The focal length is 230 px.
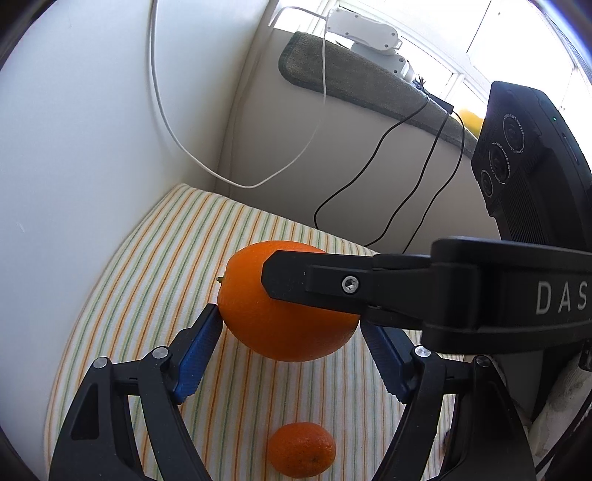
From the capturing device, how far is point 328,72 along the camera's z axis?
9.76 inches

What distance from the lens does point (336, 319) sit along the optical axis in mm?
92

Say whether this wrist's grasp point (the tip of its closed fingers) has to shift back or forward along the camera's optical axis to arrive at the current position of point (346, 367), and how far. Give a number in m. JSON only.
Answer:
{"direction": "forward", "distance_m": 0.027}

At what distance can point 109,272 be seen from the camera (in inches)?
5.19

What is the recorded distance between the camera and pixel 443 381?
0.049 meters

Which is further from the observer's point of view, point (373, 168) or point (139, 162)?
point (373, 168)

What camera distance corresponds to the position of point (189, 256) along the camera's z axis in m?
0.171

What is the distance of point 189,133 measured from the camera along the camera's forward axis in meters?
0.205

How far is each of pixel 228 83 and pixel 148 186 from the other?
181mm

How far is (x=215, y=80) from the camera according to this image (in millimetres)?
195

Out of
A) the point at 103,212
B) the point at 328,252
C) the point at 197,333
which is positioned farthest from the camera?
the point at 328,252

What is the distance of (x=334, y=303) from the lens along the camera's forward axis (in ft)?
0.216

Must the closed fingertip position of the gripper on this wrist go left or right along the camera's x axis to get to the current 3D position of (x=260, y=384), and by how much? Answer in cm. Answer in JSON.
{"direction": "left", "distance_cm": 2.0}

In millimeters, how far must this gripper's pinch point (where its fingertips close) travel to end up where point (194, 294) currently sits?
74

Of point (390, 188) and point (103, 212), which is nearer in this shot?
point (103, 212)

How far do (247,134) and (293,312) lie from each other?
32.7 centimetres

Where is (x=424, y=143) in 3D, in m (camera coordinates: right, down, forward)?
(0.210, -0.161, 0.289)

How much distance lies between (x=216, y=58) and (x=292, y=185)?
24.3cm

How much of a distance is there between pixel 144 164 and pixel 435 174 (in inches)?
16.14

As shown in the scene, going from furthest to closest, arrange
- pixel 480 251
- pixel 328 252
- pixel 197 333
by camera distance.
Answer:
pixel 328 252
pixel 197 333
pixel 480 251

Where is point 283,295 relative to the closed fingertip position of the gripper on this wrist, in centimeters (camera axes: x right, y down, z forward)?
(-0.3, -1.7, -5.2)

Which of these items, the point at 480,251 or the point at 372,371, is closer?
the point at 480,251

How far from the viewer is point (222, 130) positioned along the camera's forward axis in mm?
307

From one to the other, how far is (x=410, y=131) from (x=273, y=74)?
0.726ft

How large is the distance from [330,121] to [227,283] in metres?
0.292

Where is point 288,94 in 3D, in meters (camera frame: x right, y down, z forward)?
(-0.005, -0.220, 0.279)

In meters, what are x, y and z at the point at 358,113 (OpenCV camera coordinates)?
(0.097, -0.193, 0.282)
